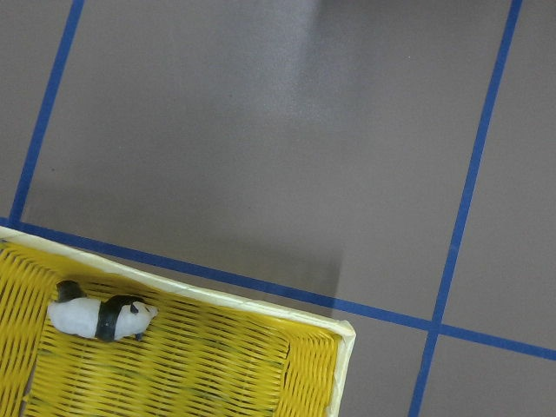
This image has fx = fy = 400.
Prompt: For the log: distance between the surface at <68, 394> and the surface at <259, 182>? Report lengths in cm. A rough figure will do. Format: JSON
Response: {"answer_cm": 25}

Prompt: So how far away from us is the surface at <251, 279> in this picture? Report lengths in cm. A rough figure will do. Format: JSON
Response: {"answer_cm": 37}

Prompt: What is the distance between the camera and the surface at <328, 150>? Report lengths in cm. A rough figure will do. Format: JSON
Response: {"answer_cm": 38}

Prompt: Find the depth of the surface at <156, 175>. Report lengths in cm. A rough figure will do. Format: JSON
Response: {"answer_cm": 37}

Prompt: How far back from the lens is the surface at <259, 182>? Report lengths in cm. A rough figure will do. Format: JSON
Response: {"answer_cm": 37}

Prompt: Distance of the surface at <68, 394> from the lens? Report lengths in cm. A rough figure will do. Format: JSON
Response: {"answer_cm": 35}

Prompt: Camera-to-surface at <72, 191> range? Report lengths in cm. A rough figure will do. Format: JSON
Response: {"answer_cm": 36}

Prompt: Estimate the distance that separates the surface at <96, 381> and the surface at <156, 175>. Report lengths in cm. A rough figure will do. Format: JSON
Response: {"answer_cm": 19}

